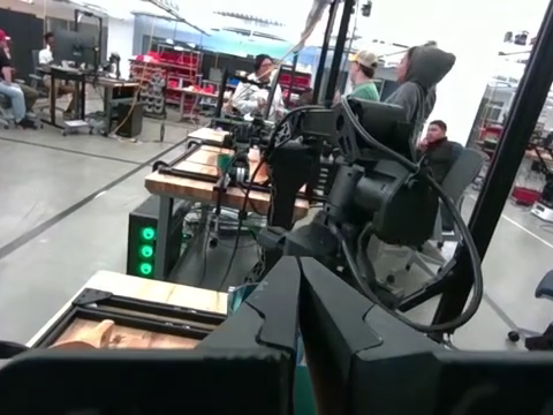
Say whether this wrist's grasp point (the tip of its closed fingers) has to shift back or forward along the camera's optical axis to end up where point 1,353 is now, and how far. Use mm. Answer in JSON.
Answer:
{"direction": "forward", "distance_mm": 473}

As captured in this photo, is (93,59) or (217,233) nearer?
(217,233)

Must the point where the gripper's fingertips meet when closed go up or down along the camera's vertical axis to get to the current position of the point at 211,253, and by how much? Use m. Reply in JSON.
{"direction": "down", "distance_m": 0.305}

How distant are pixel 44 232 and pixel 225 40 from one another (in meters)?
3.51

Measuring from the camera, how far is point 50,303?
2.03 m

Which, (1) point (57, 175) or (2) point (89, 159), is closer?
(1) point (57, 175)

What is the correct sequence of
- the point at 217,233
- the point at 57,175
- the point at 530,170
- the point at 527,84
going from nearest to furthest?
the point at 527,84
the point at 217,233
the point at 57,175
the point at 530,170

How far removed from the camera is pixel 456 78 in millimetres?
4498

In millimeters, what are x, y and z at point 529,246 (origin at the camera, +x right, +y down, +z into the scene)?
(2802, 428, 4145)

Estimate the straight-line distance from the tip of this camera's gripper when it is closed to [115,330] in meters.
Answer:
0.74

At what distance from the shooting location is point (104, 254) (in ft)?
8.62

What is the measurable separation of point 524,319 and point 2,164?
5028 millimetres

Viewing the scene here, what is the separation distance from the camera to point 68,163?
4.32m

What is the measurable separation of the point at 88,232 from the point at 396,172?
2.93 metres

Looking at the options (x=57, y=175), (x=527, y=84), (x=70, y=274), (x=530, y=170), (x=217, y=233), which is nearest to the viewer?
(x=527, y=84)

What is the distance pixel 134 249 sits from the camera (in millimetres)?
2220

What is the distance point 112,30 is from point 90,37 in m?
0.32

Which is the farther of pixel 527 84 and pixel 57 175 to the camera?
pixel 57 175

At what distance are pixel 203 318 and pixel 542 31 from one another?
0.79 m

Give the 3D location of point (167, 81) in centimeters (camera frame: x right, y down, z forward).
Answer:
(-159.2, -184.3, 542.3)

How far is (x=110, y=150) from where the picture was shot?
16.696 feet

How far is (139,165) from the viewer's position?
4.67 m

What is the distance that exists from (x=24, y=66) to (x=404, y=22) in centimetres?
499.7

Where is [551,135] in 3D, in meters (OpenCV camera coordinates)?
(3.299, -0.864, 4.501)

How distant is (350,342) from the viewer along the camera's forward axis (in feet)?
0.20

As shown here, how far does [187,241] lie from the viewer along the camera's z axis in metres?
2.65

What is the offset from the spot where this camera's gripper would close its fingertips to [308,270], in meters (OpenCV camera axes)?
(0.000, -0.004, -0.016)
